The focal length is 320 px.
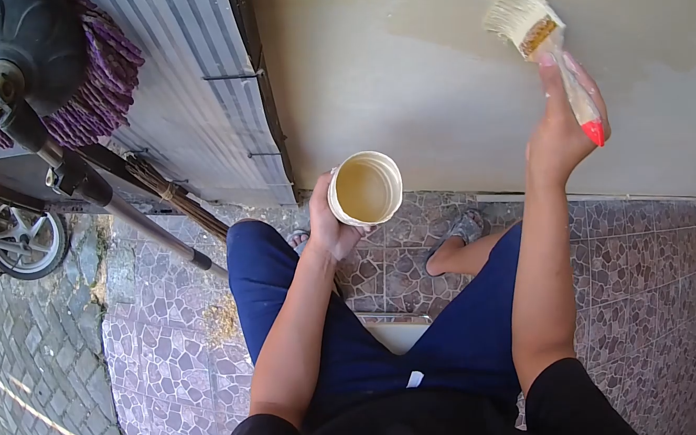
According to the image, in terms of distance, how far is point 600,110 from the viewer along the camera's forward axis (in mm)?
230

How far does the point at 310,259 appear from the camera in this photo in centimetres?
46.2

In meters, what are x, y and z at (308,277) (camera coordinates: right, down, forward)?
(-0.056, 0.085, 0.454)

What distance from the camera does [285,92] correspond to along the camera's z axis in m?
0.461

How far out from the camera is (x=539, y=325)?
1.079ft

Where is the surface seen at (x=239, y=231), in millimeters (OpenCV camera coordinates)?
(-180, 25, 518)

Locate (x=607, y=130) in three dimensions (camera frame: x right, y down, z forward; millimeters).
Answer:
(258, -83, 236)

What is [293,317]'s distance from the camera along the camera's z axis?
43.4cm

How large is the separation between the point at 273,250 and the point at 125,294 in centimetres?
89.9

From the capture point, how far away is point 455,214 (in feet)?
3.417

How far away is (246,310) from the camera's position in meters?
0.482

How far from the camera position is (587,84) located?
226 millimetres

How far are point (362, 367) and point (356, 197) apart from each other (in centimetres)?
26.1

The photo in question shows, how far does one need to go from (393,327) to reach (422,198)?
0.596m

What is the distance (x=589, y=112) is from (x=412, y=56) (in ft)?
0.740

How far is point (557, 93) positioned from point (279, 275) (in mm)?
429

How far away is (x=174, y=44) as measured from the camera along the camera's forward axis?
0.230 m

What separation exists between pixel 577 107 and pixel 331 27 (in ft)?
0.911
